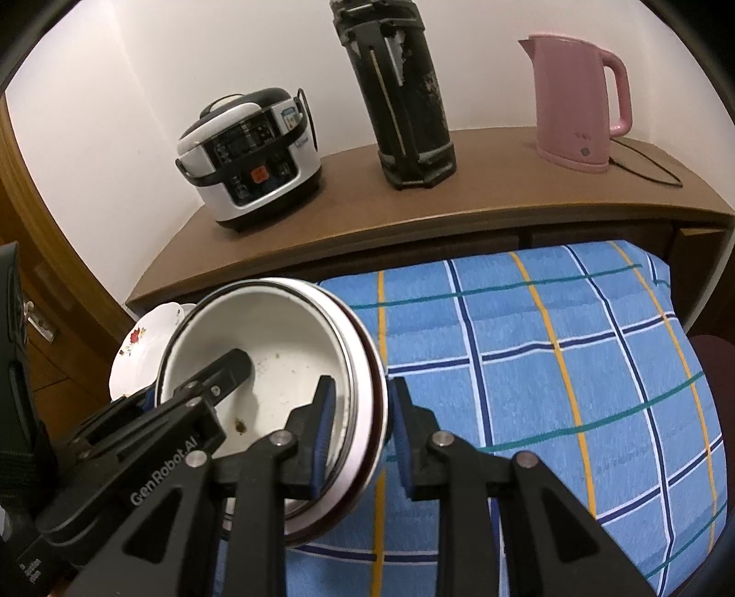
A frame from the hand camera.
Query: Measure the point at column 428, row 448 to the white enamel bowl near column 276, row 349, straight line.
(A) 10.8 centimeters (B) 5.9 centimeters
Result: A
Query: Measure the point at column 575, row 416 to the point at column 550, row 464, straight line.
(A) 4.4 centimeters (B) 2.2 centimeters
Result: A
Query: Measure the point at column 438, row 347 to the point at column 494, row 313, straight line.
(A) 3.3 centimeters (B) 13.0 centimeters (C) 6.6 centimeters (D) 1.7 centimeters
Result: C
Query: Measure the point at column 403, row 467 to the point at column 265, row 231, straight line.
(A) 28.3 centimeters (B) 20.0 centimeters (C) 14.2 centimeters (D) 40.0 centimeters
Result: D
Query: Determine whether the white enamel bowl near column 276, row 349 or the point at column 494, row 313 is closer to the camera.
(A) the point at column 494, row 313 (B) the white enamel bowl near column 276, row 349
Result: B
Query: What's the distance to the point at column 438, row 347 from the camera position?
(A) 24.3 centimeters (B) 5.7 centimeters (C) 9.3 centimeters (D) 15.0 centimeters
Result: A
